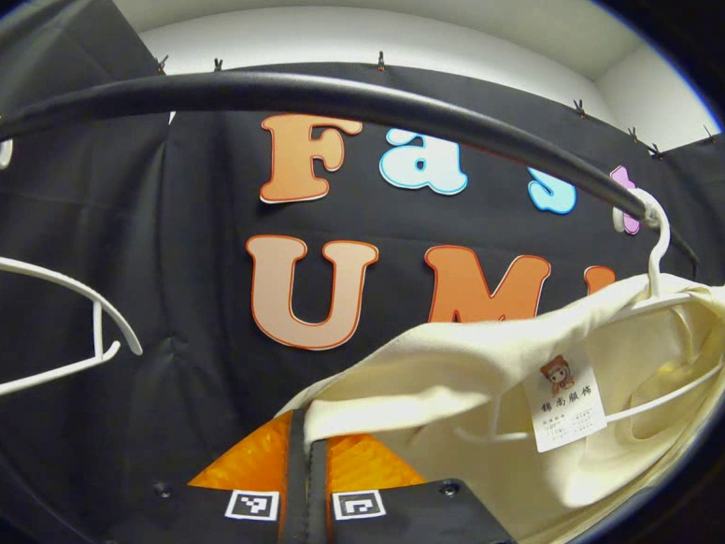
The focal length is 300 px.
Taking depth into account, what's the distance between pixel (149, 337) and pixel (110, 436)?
Around 323 millimeters.
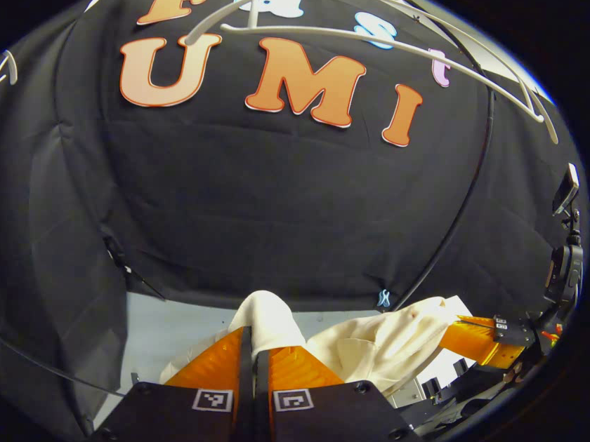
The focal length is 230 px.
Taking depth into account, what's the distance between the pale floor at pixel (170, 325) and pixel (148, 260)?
Around 384 millimeters.
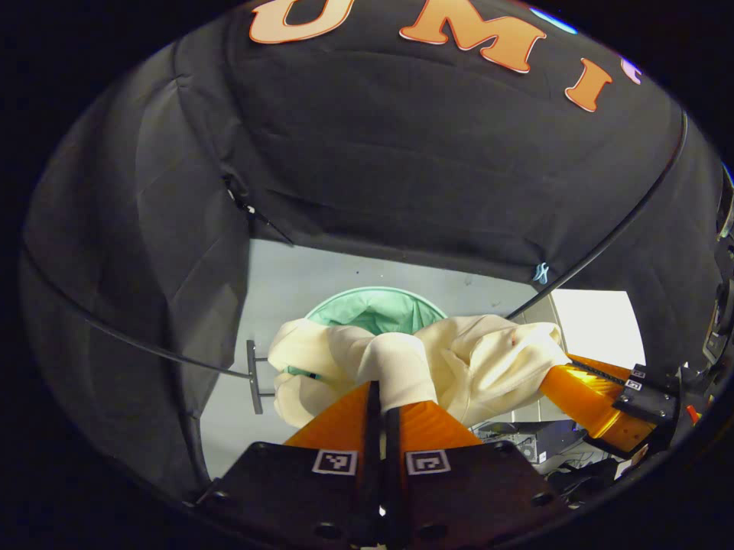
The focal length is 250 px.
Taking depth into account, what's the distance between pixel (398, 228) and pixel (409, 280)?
Around 306 millimeters.
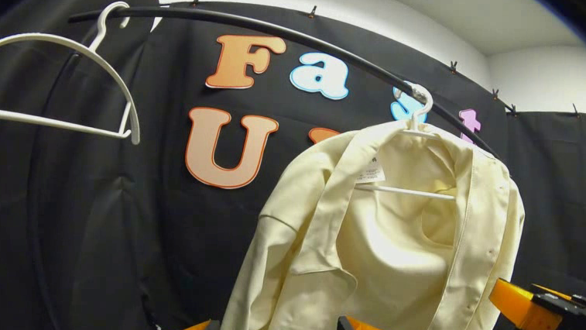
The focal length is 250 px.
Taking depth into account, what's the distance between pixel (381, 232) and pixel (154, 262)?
Around 928 millimeters.
